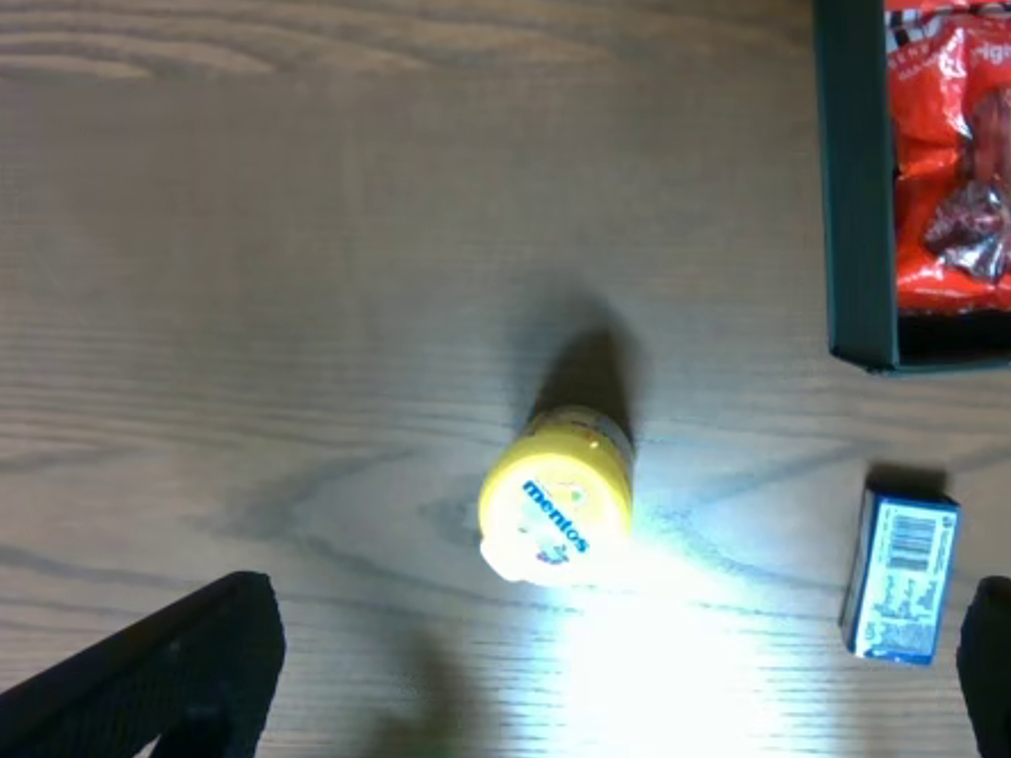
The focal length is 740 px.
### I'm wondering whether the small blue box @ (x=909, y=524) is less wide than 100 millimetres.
Yes.

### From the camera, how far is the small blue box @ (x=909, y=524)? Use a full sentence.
The small blue box @ (x=909, y=524) has a depth from the camera of 331 millimetres.

